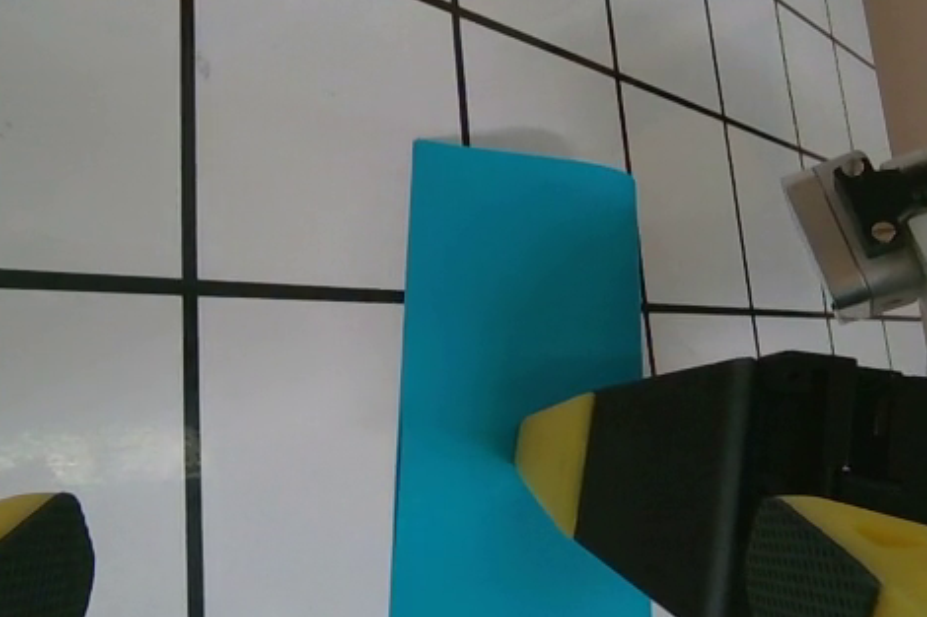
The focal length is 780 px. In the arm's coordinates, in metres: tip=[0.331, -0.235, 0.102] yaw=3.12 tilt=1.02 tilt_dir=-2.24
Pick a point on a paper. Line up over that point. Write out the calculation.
Paper: at (501, 363)
Going straight down, the gripper lands at: (98, 507)
Offset right in the picture ≈ 0.116 m
Offset up in the picture ≈ 0.040 m
Picture right, in the arm's axes = (cos(yaw), sin(yaw)) = (cos(3.12), sin(3.12)) = (-1.000, 0.022)
Picture up, in the arm's axes = (-sin(yaw), cos(yaw)) = (-0.022, -1.000)
Move = offset right * picture right + offset up * picture up = 0.116 * (-1.000, 0.022) + 0.040 * (-0.022, -1.000) = (-0.117, -0.037) m
New position = tip + move = (0.331, -0.235) + (-0.117, -0.037) = (0.214, -0.272) m
Distance to move = sqrt((-0.117)^2 + (-0.037)^2) = 0.123 m
Lined up already (within 0.02 m)? 0.123 >= 0.02, so no
